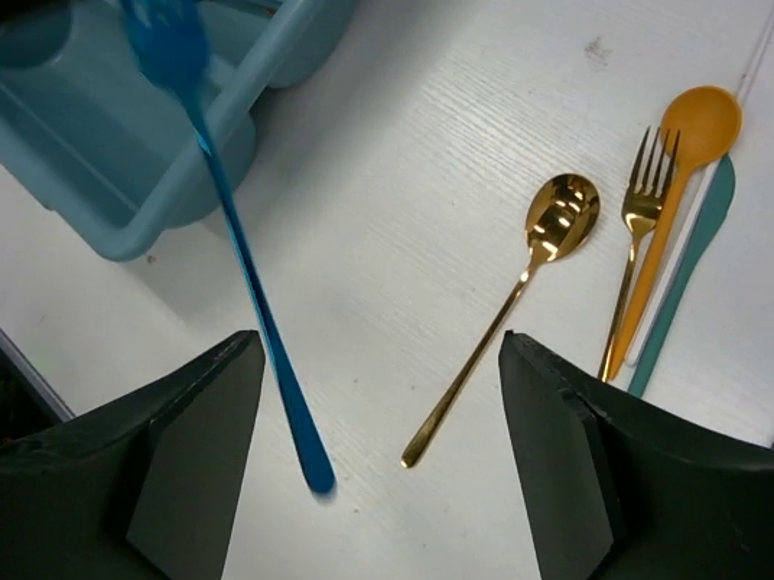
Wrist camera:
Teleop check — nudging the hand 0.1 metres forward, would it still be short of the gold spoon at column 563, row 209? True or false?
true
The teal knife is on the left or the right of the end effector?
right
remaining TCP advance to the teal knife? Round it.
0.16 metres
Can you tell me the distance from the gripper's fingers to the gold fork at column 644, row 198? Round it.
0.25 metres
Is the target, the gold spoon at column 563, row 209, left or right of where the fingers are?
right
